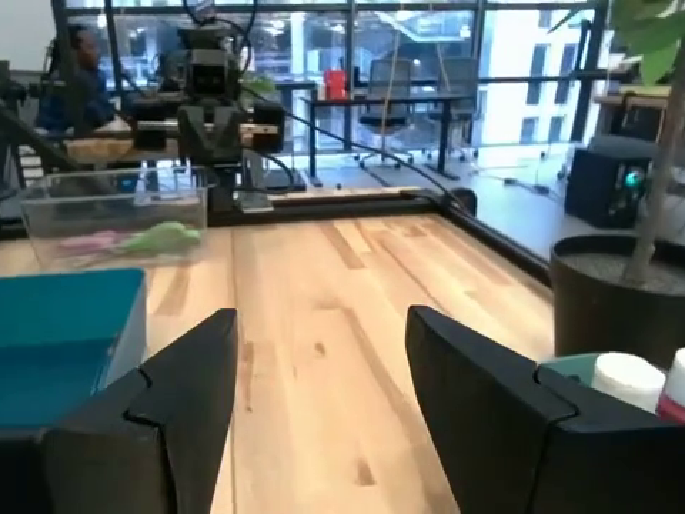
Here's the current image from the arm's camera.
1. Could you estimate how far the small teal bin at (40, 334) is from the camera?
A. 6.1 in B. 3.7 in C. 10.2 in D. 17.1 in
D
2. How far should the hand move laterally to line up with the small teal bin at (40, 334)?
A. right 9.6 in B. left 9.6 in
B
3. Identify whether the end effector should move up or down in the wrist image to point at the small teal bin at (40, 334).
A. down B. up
A
